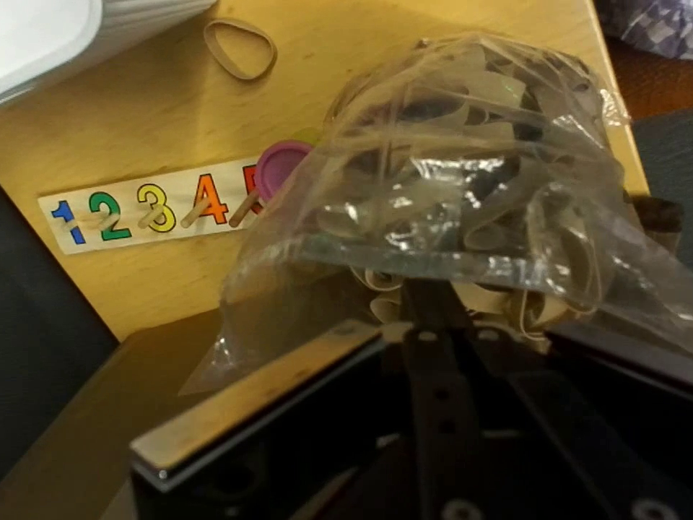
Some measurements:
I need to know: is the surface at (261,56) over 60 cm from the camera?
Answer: no
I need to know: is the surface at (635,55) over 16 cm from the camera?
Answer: yes
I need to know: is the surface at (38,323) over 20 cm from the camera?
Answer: yes
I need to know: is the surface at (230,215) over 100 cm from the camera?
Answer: no
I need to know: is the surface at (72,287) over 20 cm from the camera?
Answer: yes
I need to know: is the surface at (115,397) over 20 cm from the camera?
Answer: yes
